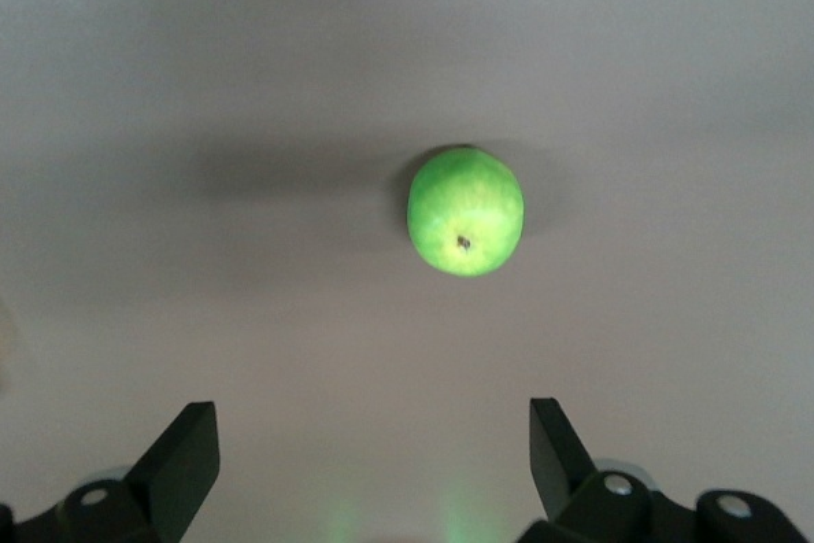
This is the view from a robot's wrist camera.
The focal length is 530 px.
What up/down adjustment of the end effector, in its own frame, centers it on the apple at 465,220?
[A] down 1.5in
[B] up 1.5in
[B]
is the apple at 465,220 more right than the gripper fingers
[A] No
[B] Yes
[B]
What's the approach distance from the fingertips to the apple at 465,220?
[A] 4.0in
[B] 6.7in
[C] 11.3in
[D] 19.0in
[B]
